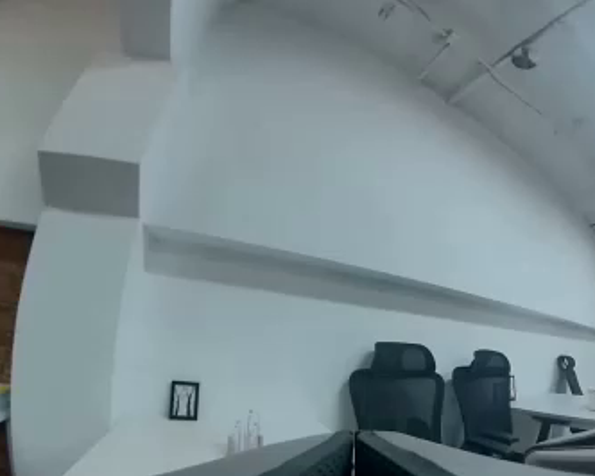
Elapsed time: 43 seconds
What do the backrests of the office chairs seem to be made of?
Black mesh
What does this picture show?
A wide-angle view of a pale room with a ledge along the wall, office chairs, white tabletops, a small framed picture and pipes or fixtures on the ceiling.
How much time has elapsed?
43 seconds
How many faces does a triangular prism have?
Five
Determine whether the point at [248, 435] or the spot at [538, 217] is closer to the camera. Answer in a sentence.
It's the point at [248, 435].
